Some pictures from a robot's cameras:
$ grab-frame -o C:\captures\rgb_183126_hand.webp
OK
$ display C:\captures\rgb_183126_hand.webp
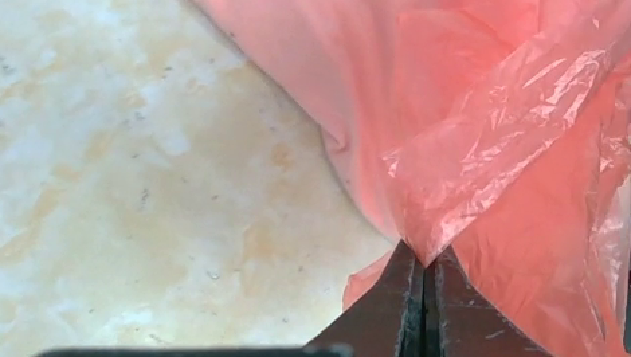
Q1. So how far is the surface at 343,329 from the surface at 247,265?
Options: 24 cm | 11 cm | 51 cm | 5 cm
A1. 24 cm

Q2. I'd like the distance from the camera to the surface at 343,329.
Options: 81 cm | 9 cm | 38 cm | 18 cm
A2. 9 cm

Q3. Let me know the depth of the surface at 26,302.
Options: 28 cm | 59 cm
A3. 28 cm

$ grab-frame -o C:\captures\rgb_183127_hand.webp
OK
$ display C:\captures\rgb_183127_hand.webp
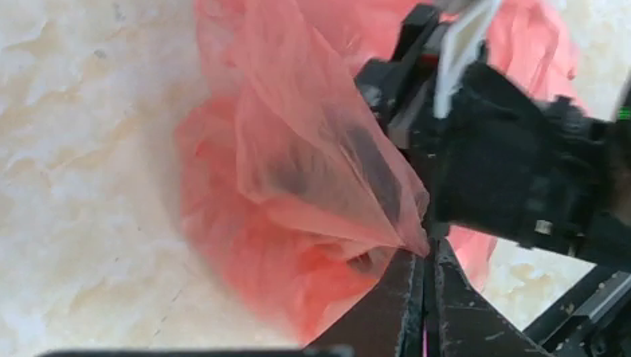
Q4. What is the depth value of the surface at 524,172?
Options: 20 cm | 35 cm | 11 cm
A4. 20 cm

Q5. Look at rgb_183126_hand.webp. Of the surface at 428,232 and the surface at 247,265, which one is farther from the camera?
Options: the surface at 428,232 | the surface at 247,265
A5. the surface at 247,265

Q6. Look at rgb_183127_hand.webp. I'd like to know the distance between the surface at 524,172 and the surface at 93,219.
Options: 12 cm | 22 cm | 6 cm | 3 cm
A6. 22 cm

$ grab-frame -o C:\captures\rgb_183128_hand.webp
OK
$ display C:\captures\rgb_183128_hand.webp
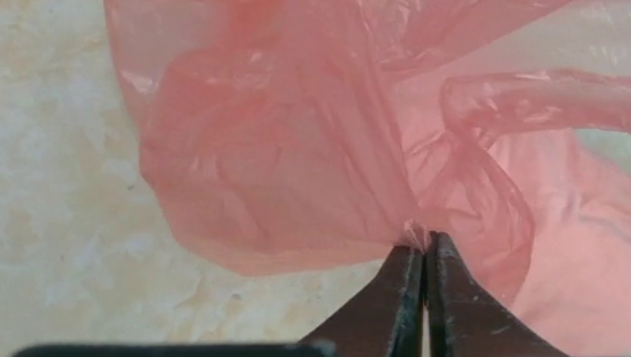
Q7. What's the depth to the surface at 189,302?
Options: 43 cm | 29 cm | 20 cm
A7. 43 cm

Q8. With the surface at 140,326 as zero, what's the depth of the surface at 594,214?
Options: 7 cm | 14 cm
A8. 7 cm

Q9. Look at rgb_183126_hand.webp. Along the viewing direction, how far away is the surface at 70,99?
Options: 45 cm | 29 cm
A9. 29 cm

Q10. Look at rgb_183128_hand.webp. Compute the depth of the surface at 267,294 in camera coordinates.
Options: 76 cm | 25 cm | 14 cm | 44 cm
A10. 44 cm

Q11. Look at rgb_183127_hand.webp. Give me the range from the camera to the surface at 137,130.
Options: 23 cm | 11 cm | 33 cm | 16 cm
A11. 33 cm

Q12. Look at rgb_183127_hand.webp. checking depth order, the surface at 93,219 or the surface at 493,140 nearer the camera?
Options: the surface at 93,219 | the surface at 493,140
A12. the surface at 493,140

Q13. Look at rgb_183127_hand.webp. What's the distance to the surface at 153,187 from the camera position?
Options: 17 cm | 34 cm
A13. 34 cm

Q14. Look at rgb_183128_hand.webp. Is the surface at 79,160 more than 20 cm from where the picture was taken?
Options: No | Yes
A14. Yes

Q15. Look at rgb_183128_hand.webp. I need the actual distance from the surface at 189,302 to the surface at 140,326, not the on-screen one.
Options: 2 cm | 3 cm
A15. 3 cm

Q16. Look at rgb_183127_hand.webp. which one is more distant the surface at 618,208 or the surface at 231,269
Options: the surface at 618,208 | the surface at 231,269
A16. the surface at 231,269

